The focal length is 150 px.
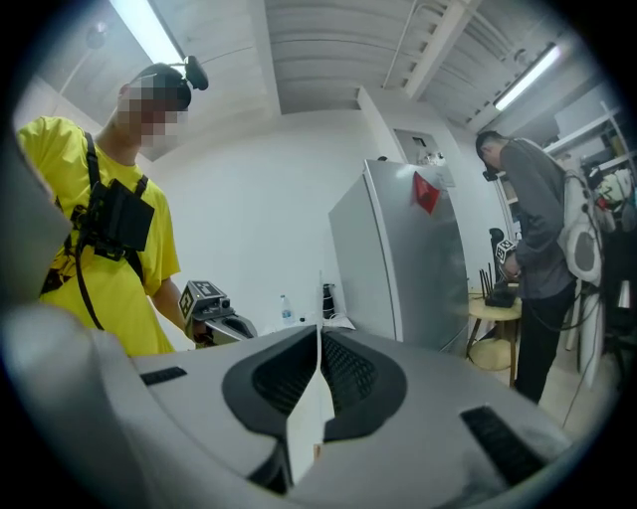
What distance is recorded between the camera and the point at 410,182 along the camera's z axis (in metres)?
0.540

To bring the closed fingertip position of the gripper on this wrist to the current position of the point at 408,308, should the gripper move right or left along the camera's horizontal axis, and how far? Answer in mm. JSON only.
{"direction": "right", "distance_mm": 324}

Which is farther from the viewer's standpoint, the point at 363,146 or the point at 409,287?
the point at 363,146

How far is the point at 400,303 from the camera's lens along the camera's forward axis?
0.470 meters

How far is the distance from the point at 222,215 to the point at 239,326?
1140 millimetres

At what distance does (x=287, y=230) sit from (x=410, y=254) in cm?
87.5

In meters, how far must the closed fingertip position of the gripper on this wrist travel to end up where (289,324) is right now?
1.037

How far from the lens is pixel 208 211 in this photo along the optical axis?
109.4 centimetres

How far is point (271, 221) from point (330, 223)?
46.7 centimetres

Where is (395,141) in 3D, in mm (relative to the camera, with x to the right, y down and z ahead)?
(638, -942, 1012)

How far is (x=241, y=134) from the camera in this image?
47.09 inches

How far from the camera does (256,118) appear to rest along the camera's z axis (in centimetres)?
123.2

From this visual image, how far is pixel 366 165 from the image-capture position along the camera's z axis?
510 mm

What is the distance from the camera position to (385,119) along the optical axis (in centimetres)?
103.8

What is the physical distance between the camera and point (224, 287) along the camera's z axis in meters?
1.043

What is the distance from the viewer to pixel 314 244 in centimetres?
113.6

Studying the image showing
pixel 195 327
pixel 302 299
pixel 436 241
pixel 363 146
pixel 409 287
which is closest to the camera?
pixel 195 327

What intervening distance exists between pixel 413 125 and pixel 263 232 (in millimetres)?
1724

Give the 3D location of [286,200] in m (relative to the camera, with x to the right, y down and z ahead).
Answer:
(-0.267, -0.428, 1.154)

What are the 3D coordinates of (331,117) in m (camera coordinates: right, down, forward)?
(0.133, -1.462, 1.290)

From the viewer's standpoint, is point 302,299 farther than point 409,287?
Yes

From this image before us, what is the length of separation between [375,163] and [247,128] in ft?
4.998

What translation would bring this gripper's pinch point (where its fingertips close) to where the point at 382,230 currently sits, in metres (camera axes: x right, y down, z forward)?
(0.230, -0.136, 0.400)

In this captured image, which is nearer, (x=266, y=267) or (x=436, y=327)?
(x=436, y=327)

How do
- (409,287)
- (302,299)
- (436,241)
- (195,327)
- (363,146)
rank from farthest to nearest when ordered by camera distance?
(363,146) → (302,299) → (436,241) → (409,287) → (195,327)

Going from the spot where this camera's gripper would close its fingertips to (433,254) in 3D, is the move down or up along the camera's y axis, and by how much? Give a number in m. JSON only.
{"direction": "up", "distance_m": 0.048}

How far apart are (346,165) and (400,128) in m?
0.630
